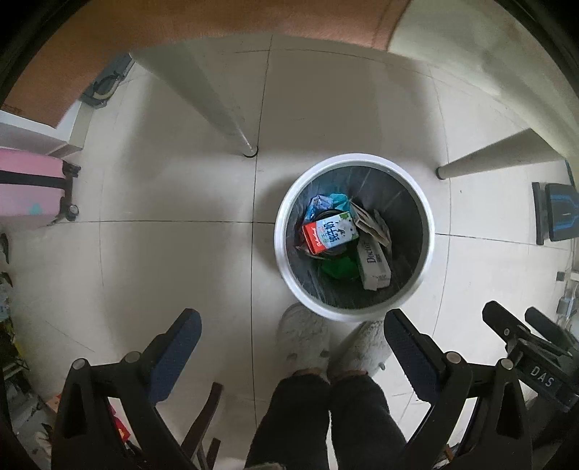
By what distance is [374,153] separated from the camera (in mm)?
522

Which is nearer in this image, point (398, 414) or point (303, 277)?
point (303, 277)

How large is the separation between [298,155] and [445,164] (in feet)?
1.456

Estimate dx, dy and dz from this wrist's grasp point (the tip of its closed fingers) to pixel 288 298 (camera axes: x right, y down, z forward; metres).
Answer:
(-0.004, 0.104, 0.432)

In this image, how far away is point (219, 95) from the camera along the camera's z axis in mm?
231

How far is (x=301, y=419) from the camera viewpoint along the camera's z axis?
337 millimetres

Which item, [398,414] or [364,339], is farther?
[398,414]

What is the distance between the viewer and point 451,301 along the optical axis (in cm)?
55.6

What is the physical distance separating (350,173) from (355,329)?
0.418 meters

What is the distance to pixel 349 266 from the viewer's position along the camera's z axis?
1.280 feet

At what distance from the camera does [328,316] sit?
312 mm

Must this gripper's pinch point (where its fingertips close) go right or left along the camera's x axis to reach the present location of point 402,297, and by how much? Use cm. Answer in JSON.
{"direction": "right", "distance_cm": 16.6}

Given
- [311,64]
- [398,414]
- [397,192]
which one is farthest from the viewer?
[398,414]

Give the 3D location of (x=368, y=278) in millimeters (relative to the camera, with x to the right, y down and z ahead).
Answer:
(120, 52, 328)

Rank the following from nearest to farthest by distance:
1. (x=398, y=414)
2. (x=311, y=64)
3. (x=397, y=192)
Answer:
(x=397, y=192) → (x=311, y=64) → (x=398, y=414)

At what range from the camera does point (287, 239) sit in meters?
0.324

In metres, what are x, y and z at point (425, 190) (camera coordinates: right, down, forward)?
(0.375, -0.150, 0.527)

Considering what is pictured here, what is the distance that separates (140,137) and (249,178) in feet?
1.378

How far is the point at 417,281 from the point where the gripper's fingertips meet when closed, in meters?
0.246

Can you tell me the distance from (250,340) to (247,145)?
50.2cm

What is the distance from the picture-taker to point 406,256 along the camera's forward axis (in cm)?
32.7

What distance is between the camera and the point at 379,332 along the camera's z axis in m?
0.509

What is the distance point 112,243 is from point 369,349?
84.1 centimetres

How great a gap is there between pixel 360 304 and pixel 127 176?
28.94 inches

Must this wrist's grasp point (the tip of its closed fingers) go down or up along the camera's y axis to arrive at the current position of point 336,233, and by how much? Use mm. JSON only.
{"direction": "up", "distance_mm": 52}

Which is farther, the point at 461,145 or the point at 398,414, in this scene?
the point at 398,414

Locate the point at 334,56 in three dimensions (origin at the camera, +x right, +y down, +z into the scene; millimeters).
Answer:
(135, -580, 493)
